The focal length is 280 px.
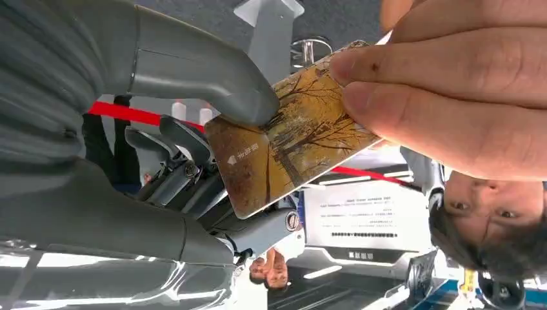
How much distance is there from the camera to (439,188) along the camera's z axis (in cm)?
154.1

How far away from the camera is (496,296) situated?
1473 mm

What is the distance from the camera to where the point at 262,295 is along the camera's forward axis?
3.613 metres

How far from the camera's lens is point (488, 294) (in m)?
1.490

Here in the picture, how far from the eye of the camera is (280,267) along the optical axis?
7.140 feet

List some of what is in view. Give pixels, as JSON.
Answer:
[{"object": "brown card", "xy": [290, 135]}]

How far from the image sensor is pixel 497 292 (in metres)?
1.474
